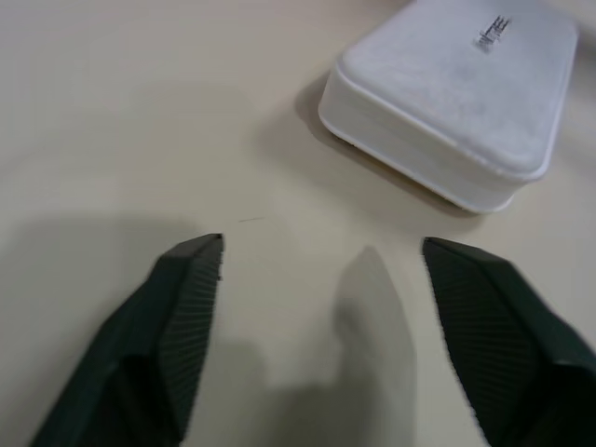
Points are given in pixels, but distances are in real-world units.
[request] What's the distance between the point at column 412, row 140 and the point at column 289, row 334?
[reply] About 3 inches
[request] What's the distance between the point at column 175, row 220 and the point at column 330, row 286?
[reply] About 2 inches
[request] What's the distance between the point at column 189, row 247 and the point at column 39, row 231?
[reply] About 2 inches
[request] Of the point at column 39, row 231 and the point at column 412, row 140, is the latter farther from the camera? Return a boolean.
[reply] True
[request] Are the camera and the point at column 189, row 247 more than 8 inches apart? Return a boolean.
[reply] False
[request] In this picture, how far from the camera is the point at column 289, row 334?
[reply] About 4 inches
